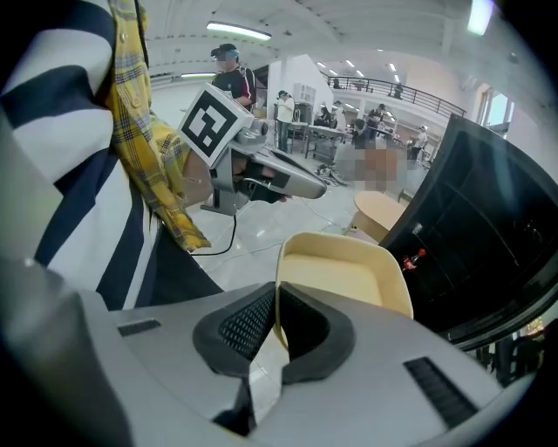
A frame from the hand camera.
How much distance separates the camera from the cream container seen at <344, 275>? It's 144 mm away.
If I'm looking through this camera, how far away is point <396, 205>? Close to 886 mm.
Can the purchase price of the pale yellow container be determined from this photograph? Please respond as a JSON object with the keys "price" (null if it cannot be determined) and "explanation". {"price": null, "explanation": "The purchase price of the container cannot be determined from the photograph."}
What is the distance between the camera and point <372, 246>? It's 146 mm away.
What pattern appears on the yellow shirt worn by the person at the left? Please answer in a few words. A plaid (checked) pattern.
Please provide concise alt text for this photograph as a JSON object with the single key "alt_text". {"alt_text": "Wide-angle view from a gripper holding the edge of a pale yellow container, with a person and a second handheld device nearby in a large, bright indoor space."}
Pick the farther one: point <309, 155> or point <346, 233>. Point <309, 155>, it's more distant.
